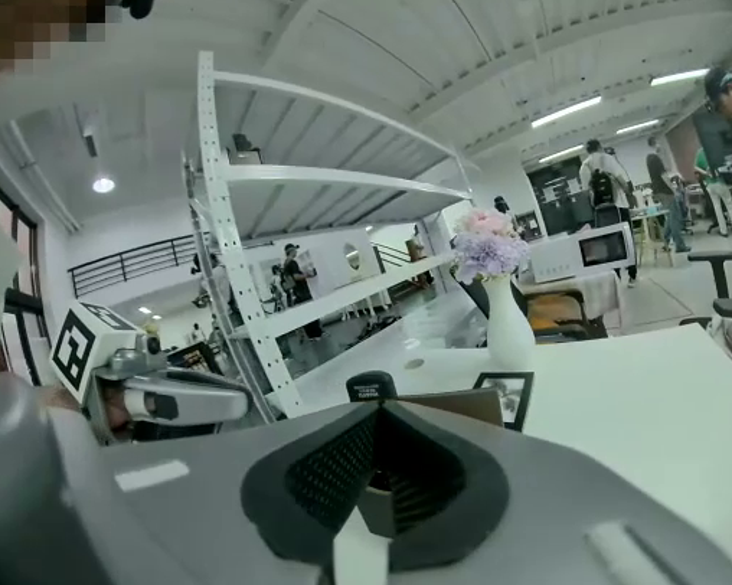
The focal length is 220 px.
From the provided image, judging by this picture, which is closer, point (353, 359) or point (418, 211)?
point (353, 359)

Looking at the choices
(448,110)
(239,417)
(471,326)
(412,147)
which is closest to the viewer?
(239,417)

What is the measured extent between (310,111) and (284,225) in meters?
0.579

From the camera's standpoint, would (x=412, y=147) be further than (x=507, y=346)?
Yes

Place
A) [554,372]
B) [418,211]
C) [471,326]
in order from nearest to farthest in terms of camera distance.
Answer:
[554,372] < [471,326] < [418,211]

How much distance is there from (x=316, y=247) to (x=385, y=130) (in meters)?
3.552

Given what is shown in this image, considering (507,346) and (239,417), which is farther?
(507,346)

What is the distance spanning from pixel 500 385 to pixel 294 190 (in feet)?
2.882

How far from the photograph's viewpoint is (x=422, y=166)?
72.66 inches

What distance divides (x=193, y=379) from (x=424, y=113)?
3241mm

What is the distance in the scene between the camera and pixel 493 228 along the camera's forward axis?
39.4 cm

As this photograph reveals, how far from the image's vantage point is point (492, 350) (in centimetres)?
42.1

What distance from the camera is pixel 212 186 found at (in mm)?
466

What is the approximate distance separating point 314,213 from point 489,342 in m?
1.016

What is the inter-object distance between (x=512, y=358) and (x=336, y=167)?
5.207 feet

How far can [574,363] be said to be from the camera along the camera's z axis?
12.06 inches

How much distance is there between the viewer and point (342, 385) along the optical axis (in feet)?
2.621

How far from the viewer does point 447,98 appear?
198.8 cm

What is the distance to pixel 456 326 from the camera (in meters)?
1.115

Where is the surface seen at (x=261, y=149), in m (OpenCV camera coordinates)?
(-0.562, -0.756, 0.995)

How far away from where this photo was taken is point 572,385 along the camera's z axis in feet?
0.869

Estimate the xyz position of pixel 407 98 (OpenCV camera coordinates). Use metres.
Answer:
(0.445, -2.316, 2.084)

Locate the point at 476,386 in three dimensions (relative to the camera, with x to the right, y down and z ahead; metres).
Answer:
(0.219, 0.190, 0.384)
